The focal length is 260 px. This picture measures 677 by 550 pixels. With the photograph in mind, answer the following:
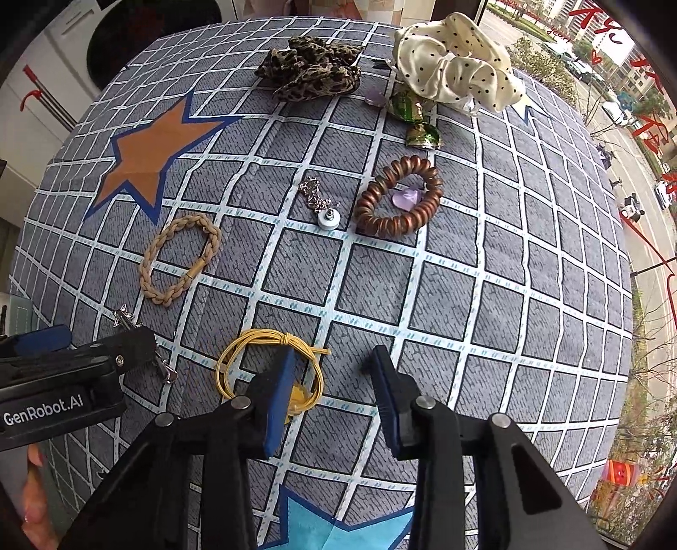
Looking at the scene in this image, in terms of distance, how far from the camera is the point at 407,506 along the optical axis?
0.11 m

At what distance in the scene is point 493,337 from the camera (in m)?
0.13

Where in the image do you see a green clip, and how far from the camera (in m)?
[419,131], 0.154 m

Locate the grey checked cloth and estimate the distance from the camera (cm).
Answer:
(487,271), 13.9 cm

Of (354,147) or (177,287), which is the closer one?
(177,287)

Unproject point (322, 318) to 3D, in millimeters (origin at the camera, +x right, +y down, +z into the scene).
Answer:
(-5, 15, 134)

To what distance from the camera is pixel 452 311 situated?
135mm

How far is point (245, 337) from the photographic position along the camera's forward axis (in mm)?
130

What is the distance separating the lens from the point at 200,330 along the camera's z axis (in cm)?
13.3

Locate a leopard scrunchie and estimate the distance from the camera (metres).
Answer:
(313,68), 0.125 metres

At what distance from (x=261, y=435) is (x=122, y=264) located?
0.16 meters

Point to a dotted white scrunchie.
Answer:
[453,68]

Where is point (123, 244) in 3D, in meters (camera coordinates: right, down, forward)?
(-0.153, -0.033, 0.145)

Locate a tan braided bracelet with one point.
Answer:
[146, 271]

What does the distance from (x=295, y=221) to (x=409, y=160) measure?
0.07 meters

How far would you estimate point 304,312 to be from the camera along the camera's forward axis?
135 mm

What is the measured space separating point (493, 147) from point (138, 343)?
283 millimetres

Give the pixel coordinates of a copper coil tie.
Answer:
(381, 229)

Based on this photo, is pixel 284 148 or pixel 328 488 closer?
pixel 328 488

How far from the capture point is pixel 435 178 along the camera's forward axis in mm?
138

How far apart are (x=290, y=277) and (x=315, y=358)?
0.148 ft

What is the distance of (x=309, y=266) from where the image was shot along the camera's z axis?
14.1 cm
